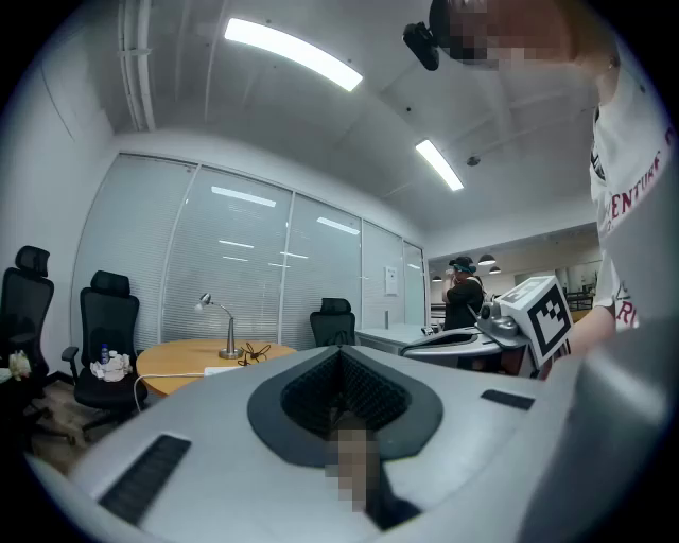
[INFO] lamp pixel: (230, 344)
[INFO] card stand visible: NO
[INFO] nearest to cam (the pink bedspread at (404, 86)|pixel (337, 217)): Pink bedspread not found
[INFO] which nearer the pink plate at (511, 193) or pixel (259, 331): No pink plate in this image
